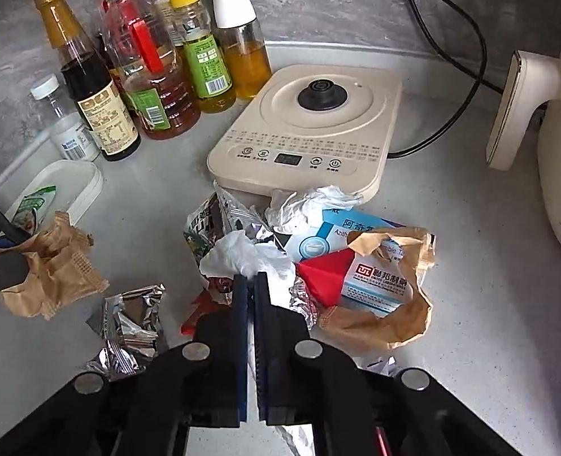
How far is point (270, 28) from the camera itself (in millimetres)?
431

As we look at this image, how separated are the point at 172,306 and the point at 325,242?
133 millimetres

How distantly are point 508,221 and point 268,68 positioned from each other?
1.142 feet

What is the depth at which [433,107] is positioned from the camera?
1.206ft

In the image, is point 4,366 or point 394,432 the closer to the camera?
point 394,432

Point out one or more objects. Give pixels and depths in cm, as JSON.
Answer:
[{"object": "countertop", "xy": [472, 315], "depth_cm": 22.1}, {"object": "white plastic wrap", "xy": [246, 252], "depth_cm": 15.3}]

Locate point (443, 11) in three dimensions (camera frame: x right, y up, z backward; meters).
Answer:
(0.194, 0.238, -0.308)

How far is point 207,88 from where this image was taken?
412 millimetres

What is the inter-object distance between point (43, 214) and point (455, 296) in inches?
16.50

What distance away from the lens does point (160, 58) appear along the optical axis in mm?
352

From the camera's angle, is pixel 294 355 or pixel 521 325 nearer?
pixel 294 355

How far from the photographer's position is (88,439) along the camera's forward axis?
5.3cm

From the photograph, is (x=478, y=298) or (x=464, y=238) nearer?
(x=478, y=298)

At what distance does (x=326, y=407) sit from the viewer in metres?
0.066

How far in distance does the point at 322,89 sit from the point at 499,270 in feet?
0.837

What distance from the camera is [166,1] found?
330 millimetres

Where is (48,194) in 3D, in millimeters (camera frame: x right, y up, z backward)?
(-277, 35, -350)

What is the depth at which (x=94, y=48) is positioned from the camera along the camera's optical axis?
0.326 meters
